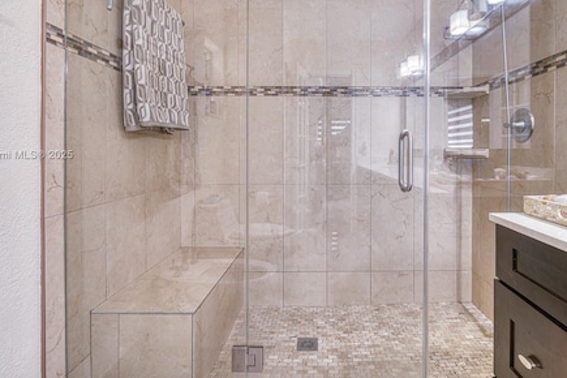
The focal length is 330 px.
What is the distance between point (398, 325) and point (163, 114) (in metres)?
1.61

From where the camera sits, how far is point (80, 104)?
55.2 inches

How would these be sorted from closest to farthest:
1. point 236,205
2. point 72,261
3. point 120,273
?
point 72,261 → point 120,273 → point 236,205

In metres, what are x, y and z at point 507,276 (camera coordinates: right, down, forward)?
(0.61, 0.23, 0.84)

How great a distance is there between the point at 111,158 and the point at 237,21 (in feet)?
3.29

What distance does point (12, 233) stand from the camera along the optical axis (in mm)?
1184

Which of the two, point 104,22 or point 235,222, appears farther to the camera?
point 235,222

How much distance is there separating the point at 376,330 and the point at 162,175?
1437mm

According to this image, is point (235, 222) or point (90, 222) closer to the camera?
point (90, 222)

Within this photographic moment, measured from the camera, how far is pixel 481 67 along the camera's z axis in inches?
63.8

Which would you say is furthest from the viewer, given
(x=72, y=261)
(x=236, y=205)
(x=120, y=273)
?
(x=236, y=205)

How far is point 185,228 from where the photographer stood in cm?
209

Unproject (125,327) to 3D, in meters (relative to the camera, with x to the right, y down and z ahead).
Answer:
(-0.63, 0.56, 1.51)

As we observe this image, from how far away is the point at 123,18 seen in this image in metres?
1.49

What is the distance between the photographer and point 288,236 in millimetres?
1967

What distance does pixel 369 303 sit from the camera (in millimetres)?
1903

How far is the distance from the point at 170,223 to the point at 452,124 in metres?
1.71

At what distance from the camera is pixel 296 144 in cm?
189

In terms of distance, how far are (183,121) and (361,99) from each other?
3.35ft

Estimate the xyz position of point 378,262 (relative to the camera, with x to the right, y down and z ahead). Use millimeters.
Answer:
(564, 417, 1895)

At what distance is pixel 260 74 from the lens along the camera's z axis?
185cm

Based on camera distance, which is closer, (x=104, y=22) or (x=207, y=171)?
(x=104, y=22)

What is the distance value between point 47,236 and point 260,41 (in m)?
1.33
